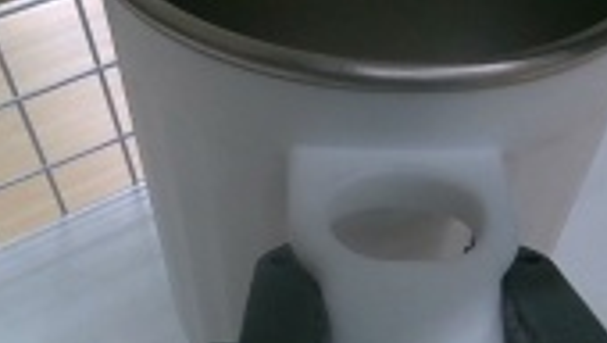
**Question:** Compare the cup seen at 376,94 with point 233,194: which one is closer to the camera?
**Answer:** cup seen at 376,94

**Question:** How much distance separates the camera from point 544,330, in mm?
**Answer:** 77

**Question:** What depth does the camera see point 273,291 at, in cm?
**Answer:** 8.6

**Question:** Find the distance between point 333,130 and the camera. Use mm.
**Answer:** 93

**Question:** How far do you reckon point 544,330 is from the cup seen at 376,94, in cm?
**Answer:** 3.2

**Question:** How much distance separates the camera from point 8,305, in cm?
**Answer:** 22.7

